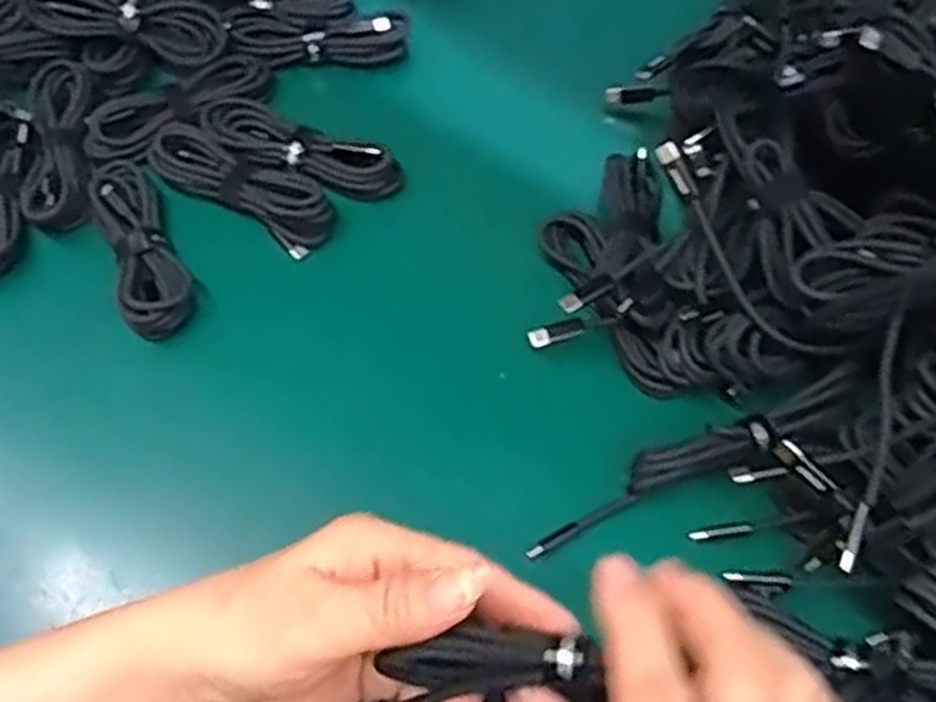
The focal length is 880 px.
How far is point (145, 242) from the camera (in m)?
0.447
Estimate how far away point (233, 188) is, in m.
0.468
